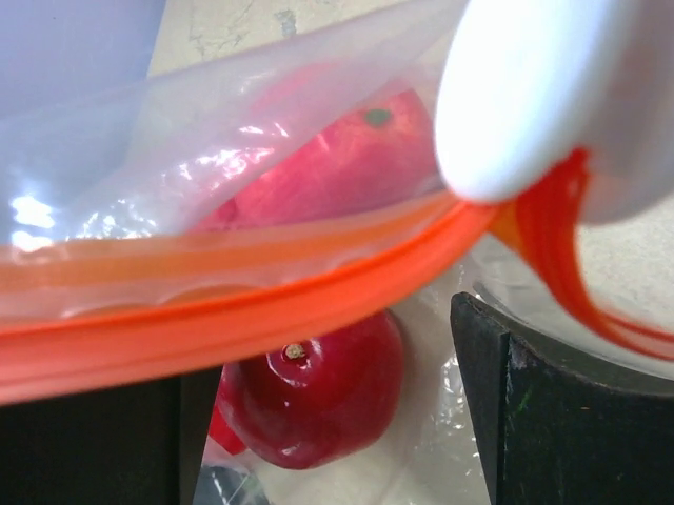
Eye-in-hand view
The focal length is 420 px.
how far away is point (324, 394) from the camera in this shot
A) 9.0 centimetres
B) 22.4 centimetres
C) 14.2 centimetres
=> C
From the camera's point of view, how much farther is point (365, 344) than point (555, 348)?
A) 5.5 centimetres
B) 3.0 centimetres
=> A
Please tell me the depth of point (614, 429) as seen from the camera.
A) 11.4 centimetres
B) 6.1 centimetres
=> B
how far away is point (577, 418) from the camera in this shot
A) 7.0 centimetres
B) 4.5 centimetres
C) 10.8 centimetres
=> A
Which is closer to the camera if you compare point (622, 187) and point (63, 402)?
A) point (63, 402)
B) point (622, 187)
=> A
